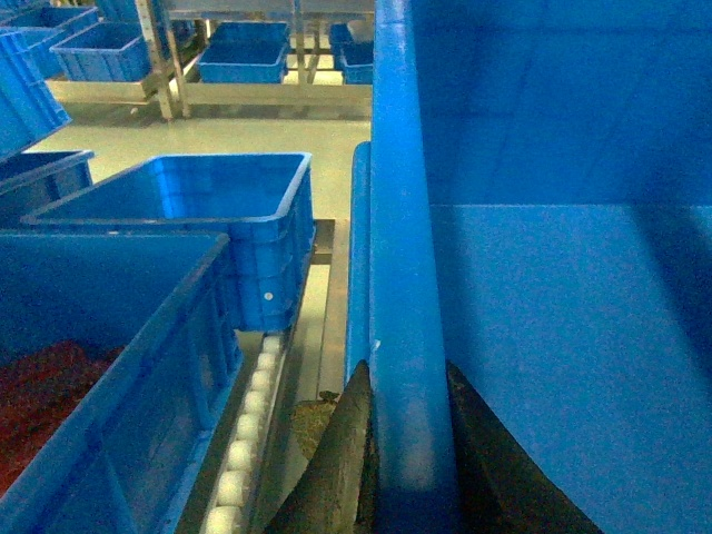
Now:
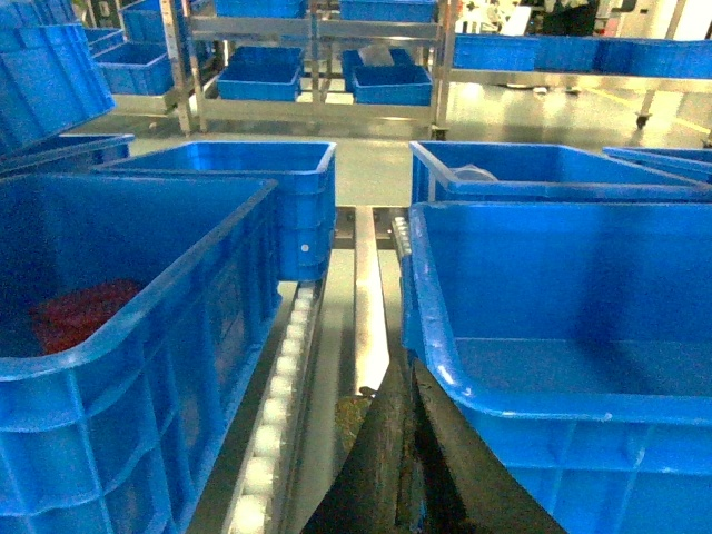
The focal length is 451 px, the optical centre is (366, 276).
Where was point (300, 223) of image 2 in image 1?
[262, 271]
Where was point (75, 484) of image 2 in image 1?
out of view
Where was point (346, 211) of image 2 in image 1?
[326, 224]
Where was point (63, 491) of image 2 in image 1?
out of view
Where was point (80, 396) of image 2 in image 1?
out of view
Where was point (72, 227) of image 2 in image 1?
[7, 287]
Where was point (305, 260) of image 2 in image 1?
[269, 309]
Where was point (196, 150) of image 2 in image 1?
[160, 166]
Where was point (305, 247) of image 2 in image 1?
[269, 295]
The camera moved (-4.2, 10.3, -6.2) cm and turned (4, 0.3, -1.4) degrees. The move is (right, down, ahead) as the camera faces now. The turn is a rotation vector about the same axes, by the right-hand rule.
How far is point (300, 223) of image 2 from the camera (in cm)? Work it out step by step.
Match in image 1: (262, 271)
Lens distortion: small
With the camera's turn undone = (262, 271) rotated by (-4, -0.3, 1.4) degrees = (259, 300)
Parallax in y = 300 − 223 = 77 px
Pixels from centre = 300 − 276 = 24 px
Depth = (focal length × move down − pixels from centre × move ahead) / parallax = (451 × 10.3 − 24 × (-6.2)) / 77 = (4645.3 − (-148.8)) / 77 = 4794.1 / 77 = 62.3 cm
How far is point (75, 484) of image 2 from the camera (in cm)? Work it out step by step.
Match in image 1: out of view, so can't triangulate
Depth ≈ 19.6 cm
